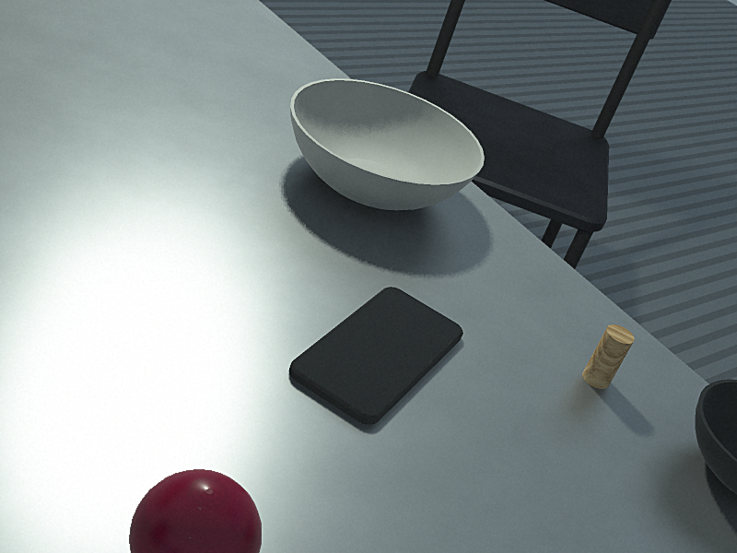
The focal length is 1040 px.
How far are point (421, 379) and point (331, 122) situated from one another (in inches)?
12.75

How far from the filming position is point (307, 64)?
3.665 ft

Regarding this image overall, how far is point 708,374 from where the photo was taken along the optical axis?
8.123 feet

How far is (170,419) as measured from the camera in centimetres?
63.7

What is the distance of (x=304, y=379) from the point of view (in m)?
0.693

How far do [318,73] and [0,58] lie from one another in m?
0.327

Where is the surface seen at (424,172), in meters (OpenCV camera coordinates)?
(0.052, -0.096, 0.970)

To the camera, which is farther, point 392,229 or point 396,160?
point 396,160

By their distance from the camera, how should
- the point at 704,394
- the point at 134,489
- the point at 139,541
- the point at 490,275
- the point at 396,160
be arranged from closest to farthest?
the point at 139,541, the point at 134,489, the point at 704,394, the point at 490,275, the point at 396,160

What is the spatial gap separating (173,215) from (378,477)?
0.288m

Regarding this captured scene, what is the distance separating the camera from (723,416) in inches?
30.79

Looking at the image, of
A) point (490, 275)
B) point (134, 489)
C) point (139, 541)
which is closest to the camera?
point (139, 541)

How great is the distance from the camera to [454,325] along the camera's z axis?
791 mm

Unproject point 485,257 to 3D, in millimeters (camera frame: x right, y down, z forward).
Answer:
(101, -16, 901)

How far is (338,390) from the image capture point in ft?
2.270

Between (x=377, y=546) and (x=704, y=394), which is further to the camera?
(x=704, y=394)

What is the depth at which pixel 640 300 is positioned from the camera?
266.3 cm

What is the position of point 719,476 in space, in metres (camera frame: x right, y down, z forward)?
(0.244, 0.139, 0.724)

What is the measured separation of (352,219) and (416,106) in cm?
16.2

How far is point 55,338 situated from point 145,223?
0.511ft

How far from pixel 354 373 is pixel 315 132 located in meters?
0.315

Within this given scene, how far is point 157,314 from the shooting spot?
2.340ft
